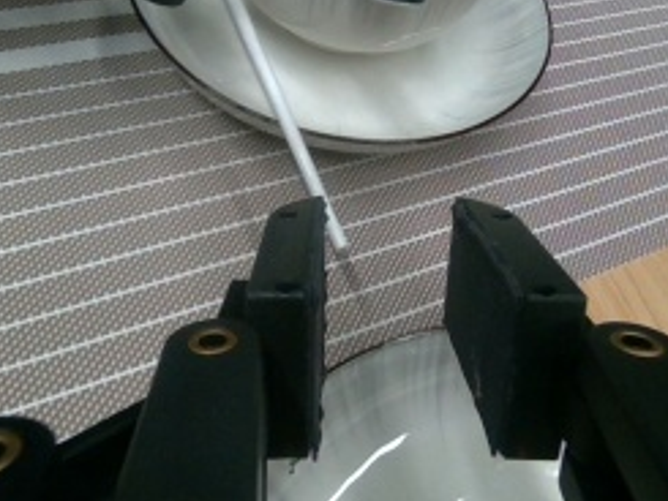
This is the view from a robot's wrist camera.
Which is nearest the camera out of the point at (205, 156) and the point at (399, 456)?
point at (399, 456)
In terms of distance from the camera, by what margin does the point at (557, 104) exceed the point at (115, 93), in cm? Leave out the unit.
5.0
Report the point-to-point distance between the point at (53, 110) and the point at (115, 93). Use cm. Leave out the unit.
2.3
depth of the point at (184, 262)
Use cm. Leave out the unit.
19.8
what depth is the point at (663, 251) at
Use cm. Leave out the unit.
24.6
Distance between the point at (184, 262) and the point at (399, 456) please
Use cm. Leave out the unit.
9.2
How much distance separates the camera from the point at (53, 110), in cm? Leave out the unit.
21.5
